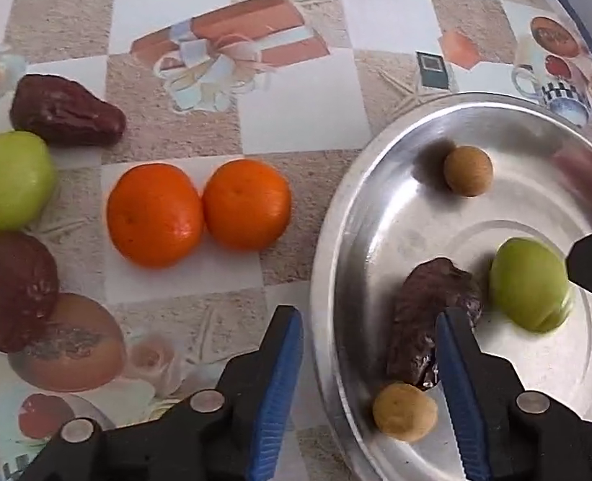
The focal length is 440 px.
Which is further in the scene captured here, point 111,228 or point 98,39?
point 98,39

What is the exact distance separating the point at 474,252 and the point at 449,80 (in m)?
0.108

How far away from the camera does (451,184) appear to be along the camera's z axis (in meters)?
0.212

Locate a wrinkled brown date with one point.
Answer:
(425,313)

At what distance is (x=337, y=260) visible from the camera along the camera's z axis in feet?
0.529

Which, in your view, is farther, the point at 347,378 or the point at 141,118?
the point at 141,118

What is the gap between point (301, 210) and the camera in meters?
0.200

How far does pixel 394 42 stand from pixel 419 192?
9.6 centimetres

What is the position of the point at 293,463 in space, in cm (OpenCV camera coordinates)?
(-0.4, 9.0, 16.4)

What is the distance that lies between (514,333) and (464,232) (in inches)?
2.33

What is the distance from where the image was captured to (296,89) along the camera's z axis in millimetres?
216

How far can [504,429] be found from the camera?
70 mm

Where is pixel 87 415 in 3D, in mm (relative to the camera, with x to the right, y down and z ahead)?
(-84, 70, 152)

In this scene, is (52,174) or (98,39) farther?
(98,39)

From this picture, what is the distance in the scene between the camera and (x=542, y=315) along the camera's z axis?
0.603 feet

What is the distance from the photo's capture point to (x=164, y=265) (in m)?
0.162

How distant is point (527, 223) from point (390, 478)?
15.9 centimetres

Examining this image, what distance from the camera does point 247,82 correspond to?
0.692ft
